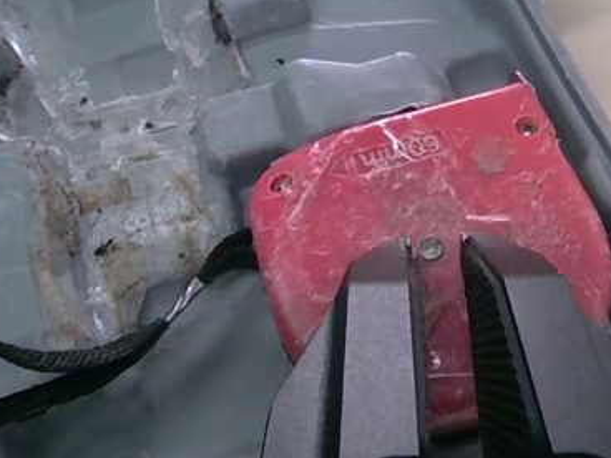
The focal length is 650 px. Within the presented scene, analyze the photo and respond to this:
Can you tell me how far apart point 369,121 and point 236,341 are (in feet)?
0.166

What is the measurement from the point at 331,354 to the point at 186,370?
0.201 feet

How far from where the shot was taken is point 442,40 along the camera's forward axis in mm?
150

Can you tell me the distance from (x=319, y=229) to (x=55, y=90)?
8.5 cm

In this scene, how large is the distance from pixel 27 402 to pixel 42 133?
0.232 feet

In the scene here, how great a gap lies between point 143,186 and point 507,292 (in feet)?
0.305

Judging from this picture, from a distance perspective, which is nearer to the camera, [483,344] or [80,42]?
[483,344]

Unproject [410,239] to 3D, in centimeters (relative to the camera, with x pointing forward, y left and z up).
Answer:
(11.2, -1.8, -0.2)

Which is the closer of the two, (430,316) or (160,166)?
(430,316)

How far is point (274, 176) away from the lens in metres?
0.122

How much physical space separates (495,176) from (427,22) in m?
0.056

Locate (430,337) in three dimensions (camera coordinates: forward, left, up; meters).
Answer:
(0.105, -0.020, -0.017)

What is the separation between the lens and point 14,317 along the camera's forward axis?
0.124 metres

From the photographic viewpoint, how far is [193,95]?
0.156 metres

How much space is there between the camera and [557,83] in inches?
5.16

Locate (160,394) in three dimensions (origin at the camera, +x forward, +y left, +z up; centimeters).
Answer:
(12.4, 2.6, -3.0)

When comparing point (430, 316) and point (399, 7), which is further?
point (399, 7)

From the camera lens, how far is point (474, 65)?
0.146 metres

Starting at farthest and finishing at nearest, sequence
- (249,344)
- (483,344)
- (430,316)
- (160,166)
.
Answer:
(160,166) → (249,344) → (430,316) → (483,344)

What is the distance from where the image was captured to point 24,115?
15.6 cm

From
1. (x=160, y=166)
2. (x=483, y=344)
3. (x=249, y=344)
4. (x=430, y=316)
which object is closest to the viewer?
(x=483, y=344)

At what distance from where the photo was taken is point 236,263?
12.6 centimetres

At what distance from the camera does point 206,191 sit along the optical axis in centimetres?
14.3
